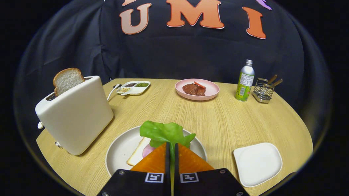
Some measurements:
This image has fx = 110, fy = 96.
**what is distance of the green bottle seen at (245, 81) to the camera**
36.8 cm

**I want to know how far the pink plate seen at (211, 91) is from the camera.**
49.4 cm

**Judging from the image, how far is the wooden table seen at (223, 122) from the green bottle seen at (245, 81)?**
22.4 cm

**So how far away from us is the leafy greens seen at (165, 132) in this picture?**
15.7 cm

**Checking: how far is the leafy greens seen at (165, 132) from the round white plate seen at (120, 150)?**
12.5 cm

**How far does the round white plate seen at (120, 150) lie from the point of view of this shot?**
18.4 cm

**distance camera the wooden table seen at (223, 122)**
30.3 cm

